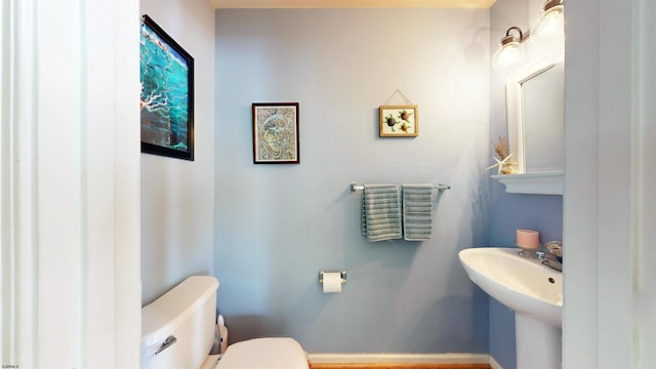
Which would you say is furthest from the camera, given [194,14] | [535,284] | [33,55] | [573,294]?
[194,14]

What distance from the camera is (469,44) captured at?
148cm

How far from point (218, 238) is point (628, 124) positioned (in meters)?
1.74

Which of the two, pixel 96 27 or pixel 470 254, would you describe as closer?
pixel 96 27

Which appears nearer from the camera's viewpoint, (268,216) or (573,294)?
(573,294)

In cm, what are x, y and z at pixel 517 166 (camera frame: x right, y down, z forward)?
(111, -10, 126)

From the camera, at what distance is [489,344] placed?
4.88 feet

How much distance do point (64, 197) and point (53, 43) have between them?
0.70 feet

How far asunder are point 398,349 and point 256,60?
2.21 metres

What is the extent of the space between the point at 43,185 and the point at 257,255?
1327mm

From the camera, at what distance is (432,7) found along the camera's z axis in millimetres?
1473

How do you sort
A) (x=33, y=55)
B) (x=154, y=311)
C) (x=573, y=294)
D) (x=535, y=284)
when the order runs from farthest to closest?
1. (x=535, y=284)
2. (x=154, y=311)
3. (x=573, y=294)
4. (x=33, y=55)

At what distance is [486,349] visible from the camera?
1.49m

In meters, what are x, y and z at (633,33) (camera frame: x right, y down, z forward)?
(0.39, -0.19, 0.28)

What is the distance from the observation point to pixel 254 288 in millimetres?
1503

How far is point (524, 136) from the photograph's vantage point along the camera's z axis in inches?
48.5

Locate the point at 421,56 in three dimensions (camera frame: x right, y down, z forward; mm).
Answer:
(647, -881, 1489)

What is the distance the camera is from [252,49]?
149cm

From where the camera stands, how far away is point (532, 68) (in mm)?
1164

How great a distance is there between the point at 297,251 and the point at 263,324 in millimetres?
548

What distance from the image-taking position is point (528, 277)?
1.03 m

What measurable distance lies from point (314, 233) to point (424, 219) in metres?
0.75

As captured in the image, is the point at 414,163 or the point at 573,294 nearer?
the point at 573,294
